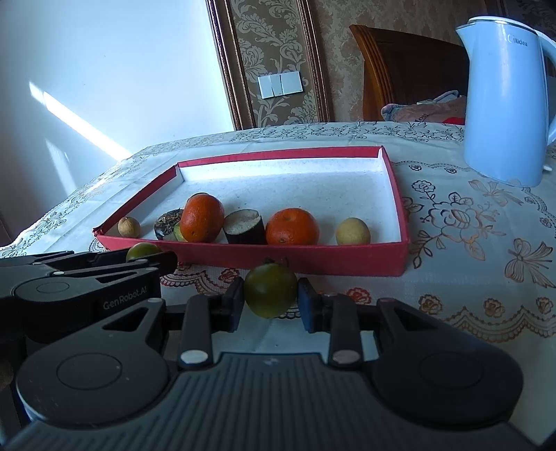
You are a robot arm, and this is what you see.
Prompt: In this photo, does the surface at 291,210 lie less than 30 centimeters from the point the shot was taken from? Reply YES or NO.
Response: YES

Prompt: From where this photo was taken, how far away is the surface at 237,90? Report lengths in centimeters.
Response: ~86.4 centimeters

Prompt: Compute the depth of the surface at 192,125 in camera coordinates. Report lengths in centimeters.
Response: ~93.1 centimeters

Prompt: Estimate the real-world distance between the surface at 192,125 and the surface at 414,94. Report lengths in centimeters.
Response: ~107.1 centimeters

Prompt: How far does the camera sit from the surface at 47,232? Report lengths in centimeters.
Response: ~38.6 centimeters

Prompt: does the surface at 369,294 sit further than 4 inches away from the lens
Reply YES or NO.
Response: YES

